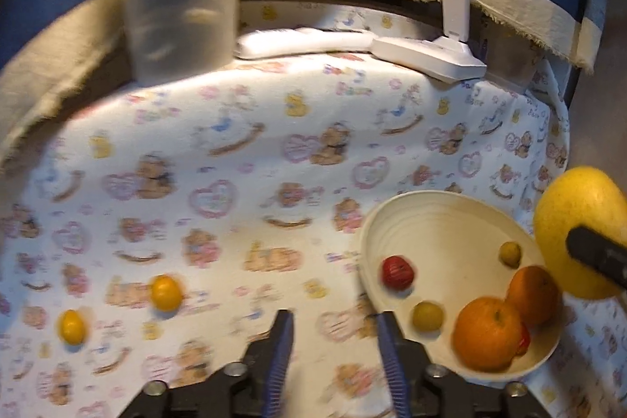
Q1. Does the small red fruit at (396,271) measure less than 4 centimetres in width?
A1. Yes.

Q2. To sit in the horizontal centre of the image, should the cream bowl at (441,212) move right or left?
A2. Left.

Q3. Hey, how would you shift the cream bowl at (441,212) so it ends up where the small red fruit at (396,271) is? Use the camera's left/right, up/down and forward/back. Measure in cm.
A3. Left 6.5 centimetres, down 5.3 centimetres, back 6.9 centimetres.

